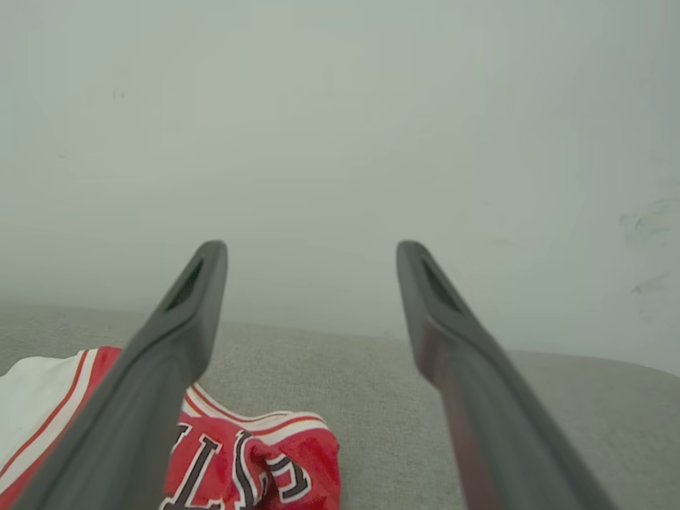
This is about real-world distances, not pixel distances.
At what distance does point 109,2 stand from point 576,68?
24.12 inches

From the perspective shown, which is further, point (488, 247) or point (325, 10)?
point (488, 247)

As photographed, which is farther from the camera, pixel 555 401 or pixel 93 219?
pixel 93 219

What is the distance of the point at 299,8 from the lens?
0.520 m

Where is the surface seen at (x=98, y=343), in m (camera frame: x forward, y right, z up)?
(0.423, -0.247, -0.091)

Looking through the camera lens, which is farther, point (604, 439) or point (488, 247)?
point (488, 247)

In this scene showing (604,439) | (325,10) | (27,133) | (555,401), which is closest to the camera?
(604,439)

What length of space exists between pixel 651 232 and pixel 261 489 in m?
0.621

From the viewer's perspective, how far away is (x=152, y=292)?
0.666 m

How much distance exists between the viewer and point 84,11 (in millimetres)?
530

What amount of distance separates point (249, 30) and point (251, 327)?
1.242 feet

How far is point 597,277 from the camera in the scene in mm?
625

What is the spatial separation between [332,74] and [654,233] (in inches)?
19.06

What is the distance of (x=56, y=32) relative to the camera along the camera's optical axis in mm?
541

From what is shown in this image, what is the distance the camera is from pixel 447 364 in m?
0.080

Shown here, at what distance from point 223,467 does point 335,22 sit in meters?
0.508

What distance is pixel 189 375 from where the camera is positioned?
0.083 metres

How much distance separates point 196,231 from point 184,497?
0.473 m

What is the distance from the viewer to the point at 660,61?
531 millimetres

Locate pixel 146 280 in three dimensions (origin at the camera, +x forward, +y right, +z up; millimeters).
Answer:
(662, -307, -41)

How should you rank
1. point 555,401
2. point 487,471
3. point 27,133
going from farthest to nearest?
point 27,133
point 555,401
point 487,471

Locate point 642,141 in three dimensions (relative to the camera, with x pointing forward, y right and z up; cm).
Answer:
(56.5, 39.0, 14.6)

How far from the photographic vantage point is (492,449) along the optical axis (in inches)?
2.57
